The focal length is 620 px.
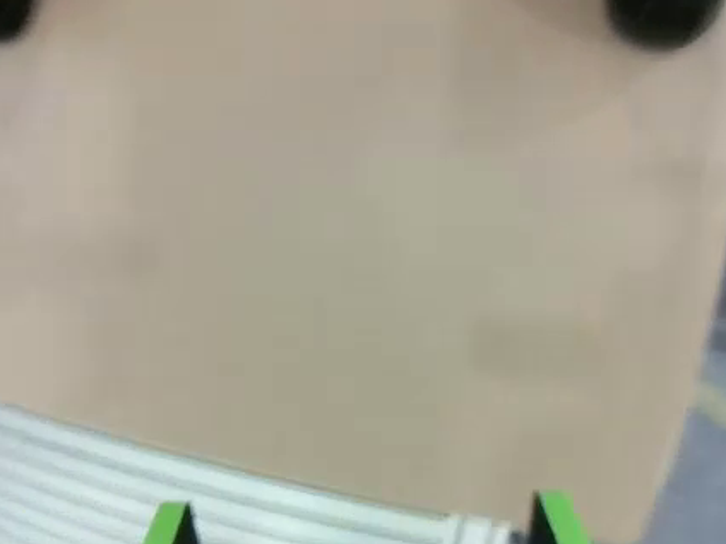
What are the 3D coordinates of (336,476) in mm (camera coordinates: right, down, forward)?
(-18, 140, 409)

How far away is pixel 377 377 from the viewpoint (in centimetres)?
39.4

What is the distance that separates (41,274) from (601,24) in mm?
428

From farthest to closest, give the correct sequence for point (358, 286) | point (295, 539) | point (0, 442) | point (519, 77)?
point (0, 442), point (295, 539), point (358, 286), point (519, 77)

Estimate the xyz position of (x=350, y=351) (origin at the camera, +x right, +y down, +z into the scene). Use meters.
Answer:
(-0.008, 0.051, 0.396)

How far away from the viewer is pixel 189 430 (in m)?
0.425

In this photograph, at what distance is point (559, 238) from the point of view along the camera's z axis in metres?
0.363

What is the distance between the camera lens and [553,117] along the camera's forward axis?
355mm

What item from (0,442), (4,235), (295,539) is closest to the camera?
(4,235)

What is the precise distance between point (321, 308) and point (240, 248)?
66 millimetres

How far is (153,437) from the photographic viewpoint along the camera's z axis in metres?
0.432

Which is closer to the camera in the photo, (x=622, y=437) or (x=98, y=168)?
(x=622, y=437)

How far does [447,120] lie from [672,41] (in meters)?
0.144

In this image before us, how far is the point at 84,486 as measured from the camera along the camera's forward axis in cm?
61.4

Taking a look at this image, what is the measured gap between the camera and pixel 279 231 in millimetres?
395

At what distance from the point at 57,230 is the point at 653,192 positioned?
41.1 cm

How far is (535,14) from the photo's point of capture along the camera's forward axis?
1.144 ft

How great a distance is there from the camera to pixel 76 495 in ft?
2.028

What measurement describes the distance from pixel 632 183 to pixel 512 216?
7.7cm

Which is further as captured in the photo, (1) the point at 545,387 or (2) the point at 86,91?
(2) the point at 86,91

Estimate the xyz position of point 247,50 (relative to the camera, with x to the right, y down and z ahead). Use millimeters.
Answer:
(-74, -146, 384)

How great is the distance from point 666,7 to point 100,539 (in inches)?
28.51

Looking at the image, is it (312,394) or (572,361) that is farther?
(312,394)
